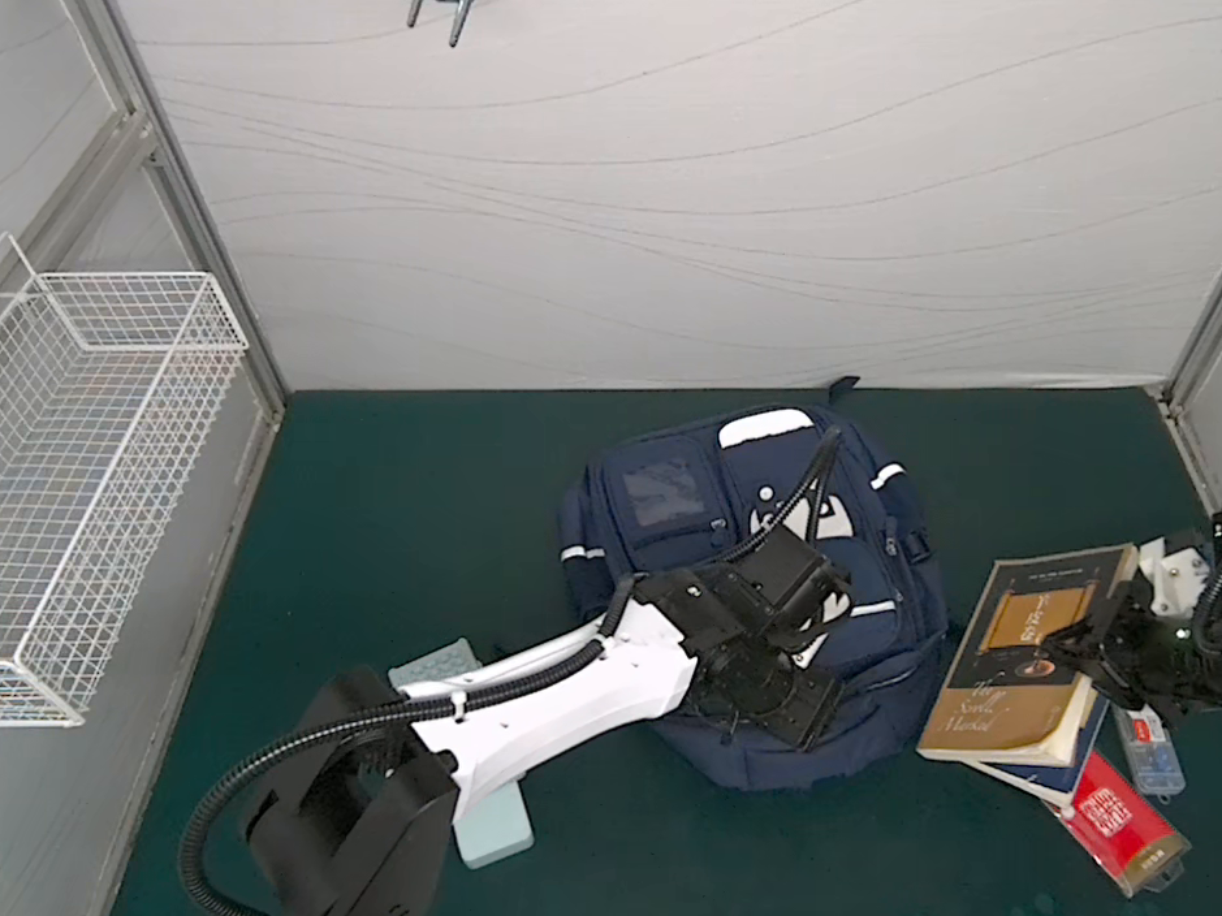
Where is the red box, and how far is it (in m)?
(1134, 842), 0.861 m
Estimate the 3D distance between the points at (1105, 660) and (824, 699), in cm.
20.6
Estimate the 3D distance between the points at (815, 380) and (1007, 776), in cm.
56.2
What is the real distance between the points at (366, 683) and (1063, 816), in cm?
67.8
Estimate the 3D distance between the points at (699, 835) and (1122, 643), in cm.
42.4
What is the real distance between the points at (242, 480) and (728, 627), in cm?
84.3
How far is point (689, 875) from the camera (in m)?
0.854
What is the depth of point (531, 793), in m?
0.901
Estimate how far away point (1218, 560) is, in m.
0.638
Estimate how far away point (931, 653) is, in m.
0.915
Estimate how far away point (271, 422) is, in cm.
126.1
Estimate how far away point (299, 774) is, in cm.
47.0
